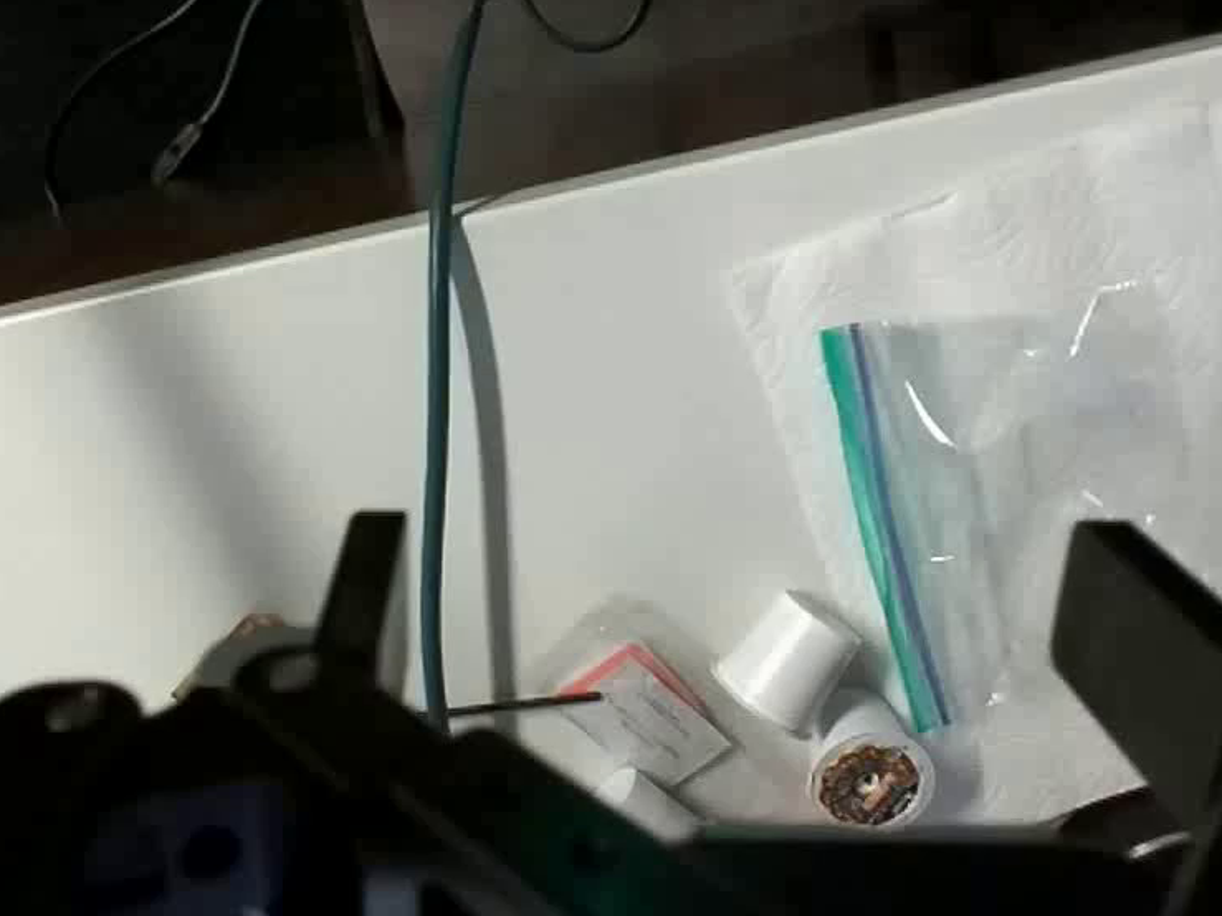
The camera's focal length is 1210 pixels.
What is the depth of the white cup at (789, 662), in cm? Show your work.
Real size ≈ 5.0 cm
Edges: (749, 708), (831, 615)
Size in the image = √((831 − 749)² + (708 − 615)²) = 124 px
Depth = focal length × real size / size in the image = 1210 × 5.0 / 124 = 48.8 cm
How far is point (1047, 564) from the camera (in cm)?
49.2
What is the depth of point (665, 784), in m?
0.535
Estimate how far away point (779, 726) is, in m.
0.495
